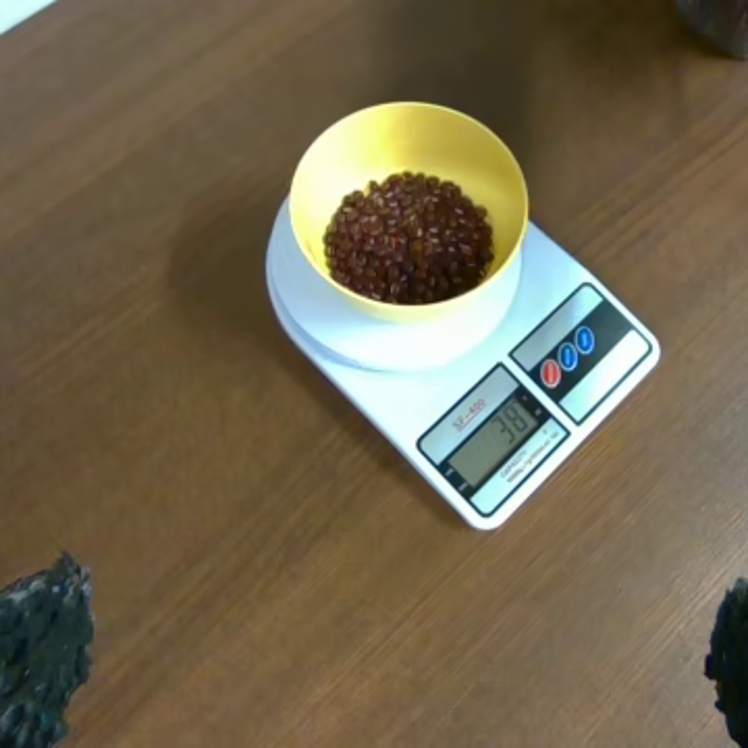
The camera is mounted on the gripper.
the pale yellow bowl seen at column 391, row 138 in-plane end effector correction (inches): left 0.5 and up 1.0
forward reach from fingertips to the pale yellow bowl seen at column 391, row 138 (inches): 12.7
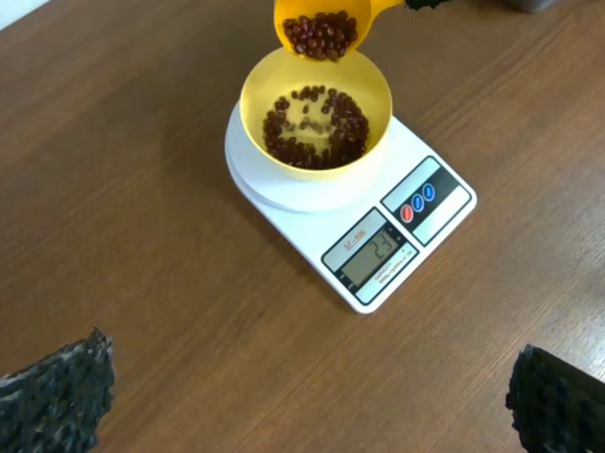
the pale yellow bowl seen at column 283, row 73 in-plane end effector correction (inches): left 1.2 and up 0.7
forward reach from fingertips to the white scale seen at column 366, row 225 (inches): 10.3
